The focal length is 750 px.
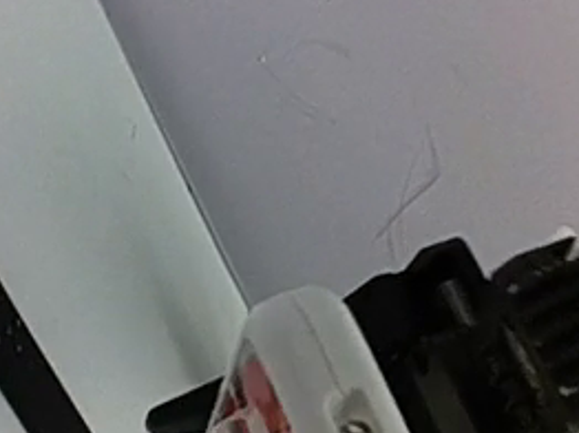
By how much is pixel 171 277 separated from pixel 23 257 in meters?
0.172

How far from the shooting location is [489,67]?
66.0 centimetres

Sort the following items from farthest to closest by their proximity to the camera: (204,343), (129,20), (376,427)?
1. (129,20)
2. (204,343)
3. (376,427)

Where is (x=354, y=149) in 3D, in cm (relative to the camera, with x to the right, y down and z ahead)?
(6.2, -6.4, 71.6)

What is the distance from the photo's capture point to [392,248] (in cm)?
72.9

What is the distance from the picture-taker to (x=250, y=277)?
30.62 inches

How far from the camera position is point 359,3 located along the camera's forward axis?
2.231 ft

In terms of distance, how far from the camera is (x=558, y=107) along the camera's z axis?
2.134ft

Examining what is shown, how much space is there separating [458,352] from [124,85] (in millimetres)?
550

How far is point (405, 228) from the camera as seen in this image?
721 mm

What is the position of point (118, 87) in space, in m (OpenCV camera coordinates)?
(-0.158, -0.120, 0.678)

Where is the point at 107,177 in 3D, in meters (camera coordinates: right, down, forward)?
(-0.150, -0.032, 0.609)

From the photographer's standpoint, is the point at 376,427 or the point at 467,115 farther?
the point at 467,115

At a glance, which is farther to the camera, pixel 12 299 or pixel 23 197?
pixel 23 197

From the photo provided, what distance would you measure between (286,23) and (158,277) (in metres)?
0.271

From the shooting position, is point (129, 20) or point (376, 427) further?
point (129, 20)

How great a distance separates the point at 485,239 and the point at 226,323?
25.5 centimetres

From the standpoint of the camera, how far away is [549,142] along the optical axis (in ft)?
2.168

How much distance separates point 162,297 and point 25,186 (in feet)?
0.516

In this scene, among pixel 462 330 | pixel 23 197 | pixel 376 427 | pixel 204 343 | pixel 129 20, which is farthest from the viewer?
pixel 129 20

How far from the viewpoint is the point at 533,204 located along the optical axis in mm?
679

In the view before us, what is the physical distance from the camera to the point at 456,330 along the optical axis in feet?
0.685

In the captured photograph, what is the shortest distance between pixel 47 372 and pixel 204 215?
13.58 inches
